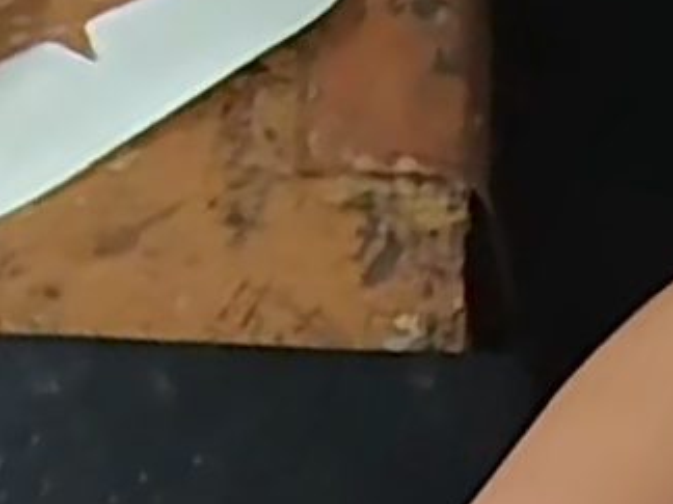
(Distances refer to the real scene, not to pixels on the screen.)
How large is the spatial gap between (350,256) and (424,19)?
98 millimetres

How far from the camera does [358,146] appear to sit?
1.678 ft

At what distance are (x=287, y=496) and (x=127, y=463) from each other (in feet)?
0.154

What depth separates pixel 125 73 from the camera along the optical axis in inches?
20.92

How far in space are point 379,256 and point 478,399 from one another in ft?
0.253

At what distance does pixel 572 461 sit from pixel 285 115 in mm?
212

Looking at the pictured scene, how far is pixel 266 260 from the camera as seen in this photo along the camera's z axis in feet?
1.615

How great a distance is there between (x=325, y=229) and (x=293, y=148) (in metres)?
0.033

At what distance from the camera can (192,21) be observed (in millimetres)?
538

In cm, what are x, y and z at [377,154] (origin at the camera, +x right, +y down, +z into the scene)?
(1.3, -3.3, 51.0)

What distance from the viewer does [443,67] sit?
53.7cm

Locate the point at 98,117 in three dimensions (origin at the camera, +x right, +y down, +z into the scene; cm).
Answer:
(-8.3, -4.7, 52.5)

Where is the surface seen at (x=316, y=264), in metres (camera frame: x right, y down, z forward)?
(-0.006, 0.004, 0.492)

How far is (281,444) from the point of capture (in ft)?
1.409

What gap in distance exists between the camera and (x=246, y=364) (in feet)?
1.470

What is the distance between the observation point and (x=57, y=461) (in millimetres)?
427

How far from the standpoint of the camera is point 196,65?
1.757ft

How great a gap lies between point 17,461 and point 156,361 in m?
0.051
